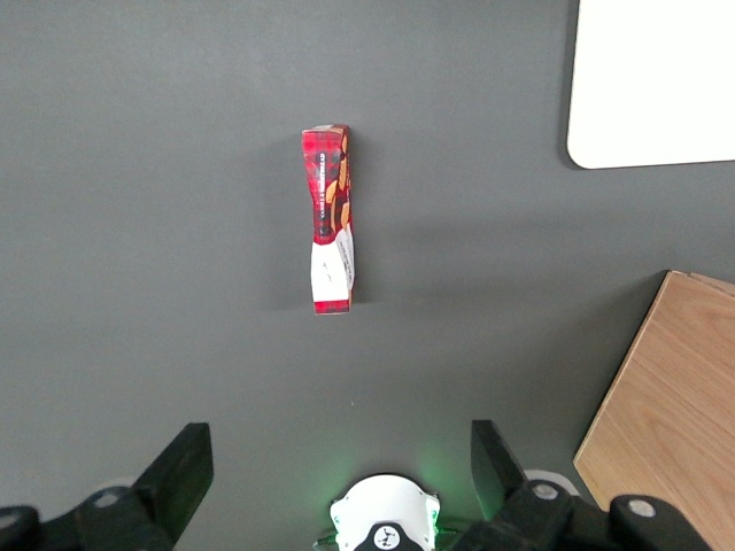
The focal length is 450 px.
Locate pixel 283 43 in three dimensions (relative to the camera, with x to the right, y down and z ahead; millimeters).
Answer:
(-102, -278, 516)

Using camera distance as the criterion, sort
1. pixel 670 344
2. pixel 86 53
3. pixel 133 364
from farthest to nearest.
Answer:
pixel 133 364
pixel 670 344
pixel 86 53

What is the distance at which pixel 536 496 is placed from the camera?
0.10 meters

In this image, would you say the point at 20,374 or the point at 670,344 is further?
the point at 20,374

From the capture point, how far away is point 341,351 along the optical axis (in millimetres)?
664

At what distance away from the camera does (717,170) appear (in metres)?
0.58

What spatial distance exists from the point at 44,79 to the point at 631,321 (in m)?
0.84

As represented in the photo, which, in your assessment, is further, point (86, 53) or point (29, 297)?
point (29, 297)

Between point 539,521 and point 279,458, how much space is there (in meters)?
0.71

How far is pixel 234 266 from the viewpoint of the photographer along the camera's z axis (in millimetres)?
613

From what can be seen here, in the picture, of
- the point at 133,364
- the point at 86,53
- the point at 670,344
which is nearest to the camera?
the point at 86,53

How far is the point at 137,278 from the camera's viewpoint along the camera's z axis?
61.5cm

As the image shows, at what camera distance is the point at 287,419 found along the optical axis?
707 mm

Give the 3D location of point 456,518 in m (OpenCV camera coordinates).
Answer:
(0.153, 0.423, 0.791)

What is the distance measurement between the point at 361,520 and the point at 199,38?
0.70m

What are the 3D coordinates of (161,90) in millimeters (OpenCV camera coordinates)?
(-251, -229, 530)

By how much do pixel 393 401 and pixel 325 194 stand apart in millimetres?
367

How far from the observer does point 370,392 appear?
0.69 m

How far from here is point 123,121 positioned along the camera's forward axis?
21.33 inches

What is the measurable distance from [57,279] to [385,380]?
487 mm

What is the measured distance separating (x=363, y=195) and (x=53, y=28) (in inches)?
15.76

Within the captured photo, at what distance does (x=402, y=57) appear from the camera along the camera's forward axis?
524mm
